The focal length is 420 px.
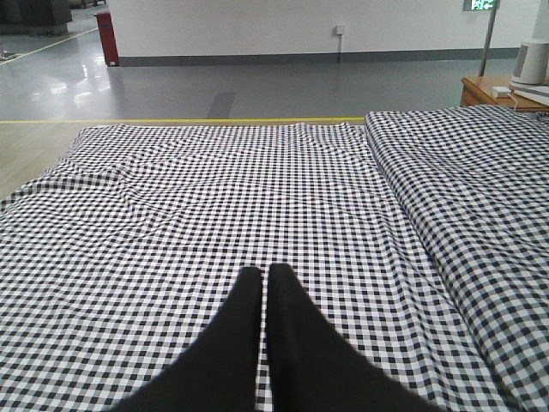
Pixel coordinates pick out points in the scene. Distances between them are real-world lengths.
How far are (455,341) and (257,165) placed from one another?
72.3 centimetres

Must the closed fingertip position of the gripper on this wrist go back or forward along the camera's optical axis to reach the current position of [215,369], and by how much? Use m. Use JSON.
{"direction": "back", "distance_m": 0.051}

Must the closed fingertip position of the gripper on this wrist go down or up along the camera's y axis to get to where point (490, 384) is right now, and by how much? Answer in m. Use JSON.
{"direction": "down", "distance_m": 0.238}

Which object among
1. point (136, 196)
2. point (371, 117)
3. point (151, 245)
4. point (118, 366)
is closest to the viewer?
point (118, 366)

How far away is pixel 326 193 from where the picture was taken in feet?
3.520

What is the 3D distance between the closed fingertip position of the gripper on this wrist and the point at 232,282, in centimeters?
68.9

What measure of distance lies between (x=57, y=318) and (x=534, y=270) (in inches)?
30.68

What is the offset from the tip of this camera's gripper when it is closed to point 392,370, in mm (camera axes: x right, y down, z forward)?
(181, 231, 493)

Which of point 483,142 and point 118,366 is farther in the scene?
point 483,142

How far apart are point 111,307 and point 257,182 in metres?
0.517

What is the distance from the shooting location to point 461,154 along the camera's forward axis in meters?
1.111

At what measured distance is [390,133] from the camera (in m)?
1.273

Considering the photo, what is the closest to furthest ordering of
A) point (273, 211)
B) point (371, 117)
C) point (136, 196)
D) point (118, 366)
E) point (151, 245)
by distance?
point (118, 366), point (151, 245), point (273, 211), point (136, 196), point (371, 117)

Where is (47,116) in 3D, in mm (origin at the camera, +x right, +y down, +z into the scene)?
(-1707, -564, 3345)

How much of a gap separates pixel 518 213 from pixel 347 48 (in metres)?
4.006

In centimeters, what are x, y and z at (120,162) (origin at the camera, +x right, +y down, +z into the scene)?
(-43.4, -7.7, 127.4)

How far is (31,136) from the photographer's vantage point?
2.945 meters

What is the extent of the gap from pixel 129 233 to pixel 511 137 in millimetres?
993

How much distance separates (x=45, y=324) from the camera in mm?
716

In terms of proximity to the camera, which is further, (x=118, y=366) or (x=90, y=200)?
(x=90, y=200)

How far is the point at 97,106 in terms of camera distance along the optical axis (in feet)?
11.683

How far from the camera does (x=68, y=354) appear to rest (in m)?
0.659

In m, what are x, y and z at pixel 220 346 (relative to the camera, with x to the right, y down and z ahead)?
(-0.008, 0.029, 0.077)

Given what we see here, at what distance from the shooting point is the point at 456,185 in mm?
936

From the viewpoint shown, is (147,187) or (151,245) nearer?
(151,245)

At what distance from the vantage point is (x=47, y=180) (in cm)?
116.0

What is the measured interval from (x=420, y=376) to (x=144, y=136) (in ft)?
3.791
